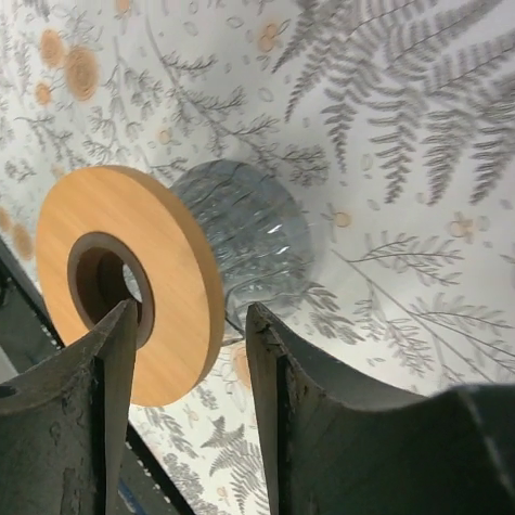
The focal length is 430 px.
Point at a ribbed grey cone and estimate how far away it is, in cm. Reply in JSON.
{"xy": [248, 239], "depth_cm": 27.7}
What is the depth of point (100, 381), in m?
0.093
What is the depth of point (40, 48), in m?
0.350
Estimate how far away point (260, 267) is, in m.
0.278
